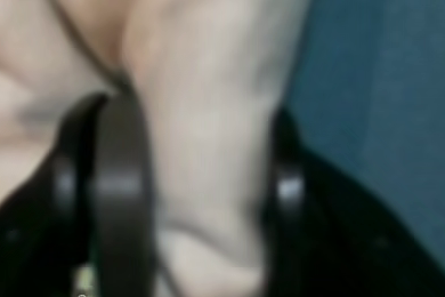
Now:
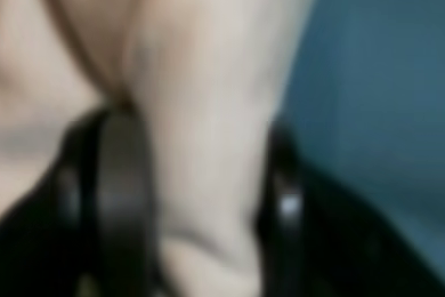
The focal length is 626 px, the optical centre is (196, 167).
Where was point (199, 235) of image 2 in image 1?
moved
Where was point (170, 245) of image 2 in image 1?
moved
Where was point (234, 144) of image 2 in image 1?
moved
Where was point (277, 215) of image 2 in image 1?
on the gripper
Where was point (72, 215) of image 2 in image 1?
on the gripper
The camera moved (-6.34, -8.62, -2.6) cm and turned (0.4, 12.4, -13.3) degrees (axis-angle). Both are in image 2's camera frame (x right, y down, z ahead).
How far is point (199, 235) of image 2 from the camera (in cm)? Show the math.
In image 1: it moved, so can't triangulate
Depth by eye ≈ 9.1 cm
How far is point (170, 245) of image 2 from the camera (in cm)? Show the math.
In image 1: it moved, so can't triangulate
Depth by eye ≈ 9.2 cm
